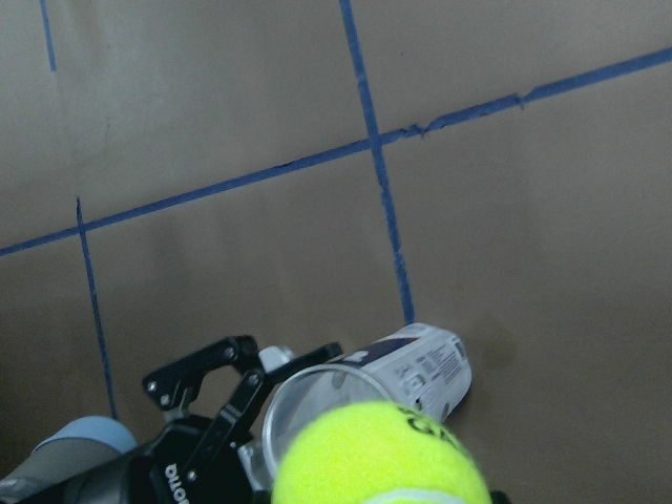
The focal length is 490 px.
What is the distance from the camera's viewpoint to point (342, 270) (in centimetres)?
46.4

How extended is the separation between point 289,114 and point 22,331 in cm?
49.7

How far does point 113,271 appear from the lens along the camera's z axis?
1.926 feet

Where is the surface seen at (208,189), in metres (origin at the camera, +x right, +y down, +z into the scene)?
(-0.139, -0.066, 0.524)

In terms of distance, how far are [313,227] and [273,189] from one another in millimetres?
59

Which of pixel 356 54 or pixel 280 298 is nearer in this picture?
pixel 356 54

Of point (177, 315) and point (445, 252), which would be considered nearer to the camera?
point (445, 252)

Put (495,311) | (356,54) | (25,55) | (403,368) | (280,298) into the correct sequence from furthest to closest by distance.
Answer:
(25,55) > (280,298) > (356,54) > (495,311) > (403,368)

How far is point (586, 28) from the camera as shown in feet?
1.217

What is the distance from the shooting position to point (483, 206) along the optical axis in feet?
1.339

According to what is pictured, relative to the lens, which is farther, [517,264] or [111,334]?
[111,334]

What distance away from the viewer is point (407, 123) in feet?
1.415

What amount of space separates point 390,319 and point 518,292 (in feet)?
0.376

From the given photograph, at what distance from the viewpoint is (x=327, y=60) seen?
460mm

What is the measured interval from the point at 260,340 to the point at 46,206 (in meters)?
0.358

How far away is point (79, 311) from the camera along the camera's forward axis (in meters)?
0.614

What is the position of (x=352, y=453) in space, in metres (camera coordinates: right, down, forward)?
(0.004, 0.059, 0.142)

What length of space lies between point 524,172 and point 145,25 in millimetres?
444

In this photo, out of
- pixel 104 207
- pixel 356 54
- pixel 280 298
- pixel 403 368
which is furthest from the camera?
pixel 104 207

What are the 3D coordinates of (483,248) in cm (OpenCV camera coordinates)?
(12.3, -0.2, 41.0)

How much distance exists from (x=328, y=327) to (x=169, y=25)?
0.373 meters

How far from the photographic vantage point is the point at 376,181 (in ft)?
1.463

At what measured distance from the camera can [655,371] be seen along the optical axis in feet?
1.192
